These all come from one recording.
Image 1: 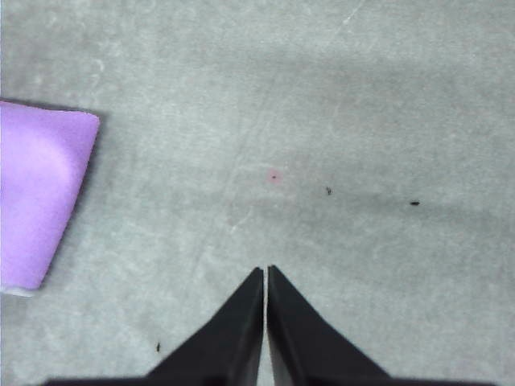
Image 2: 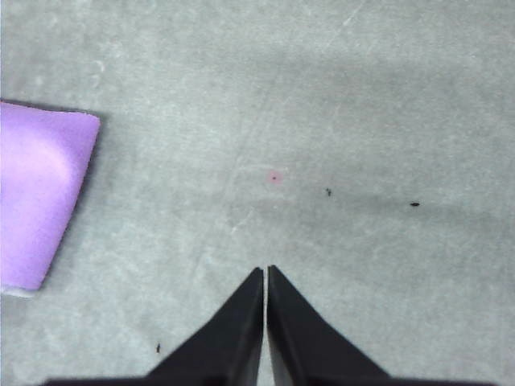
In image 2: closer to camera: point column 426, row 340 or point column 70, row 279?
point column 426, row 340
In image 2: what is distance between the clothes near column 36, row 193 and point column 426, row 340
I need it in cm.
about 26.7 centimeters
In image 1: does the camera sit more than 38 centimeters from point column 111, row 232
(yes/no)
no
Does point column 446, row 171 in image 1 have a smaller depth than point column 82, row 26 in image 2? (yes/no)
yes
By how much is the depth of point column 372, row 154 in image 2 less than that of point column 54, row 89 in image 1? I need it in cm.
4.4 centimeters
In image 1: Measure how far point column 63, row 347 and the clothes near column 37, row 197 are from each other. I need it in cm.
about 10.2 centimeters
